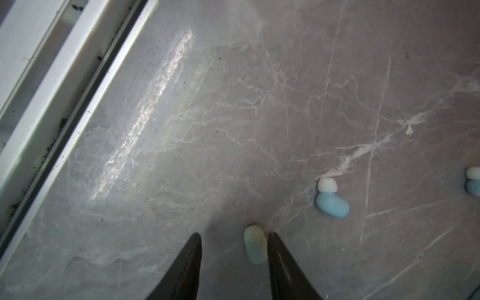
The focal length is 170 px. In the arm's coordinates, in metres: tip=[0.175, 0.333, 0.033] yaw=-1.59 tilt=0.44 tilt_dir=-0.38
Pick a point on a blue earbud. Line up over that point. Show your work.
Blue earbud: at (332, 205)
Spot straight below the gripper: (227, 222)
Error right in the image ≈ 0.068 m
Error up in the image ≈ 0.011 m
Image right, in the arm's axes = (cos(yaw), sin(yaw)) = (cos(-1.59), sin(-1.59)) = (-0.019, -1.000)
Image up, in the arm's axes = (-sin(yaw), cos(yaw)) = (1.000, -0.019)
Move = error right × image right + error up × image up = 0.068 × (-0.019, -1.000) + 0.011 × (1.000, -0.019) = (0.010, -0.068) m
New position = tip + move = (0.175, 0.333) + (0.010, -0.068) = (0.185, 0.265) m
Length of the move = √(0.010² + (-0.068)²) = 0.069 m
Lined up before the move (within 0.02 m)? 0.069 ≥ 0.02, so no
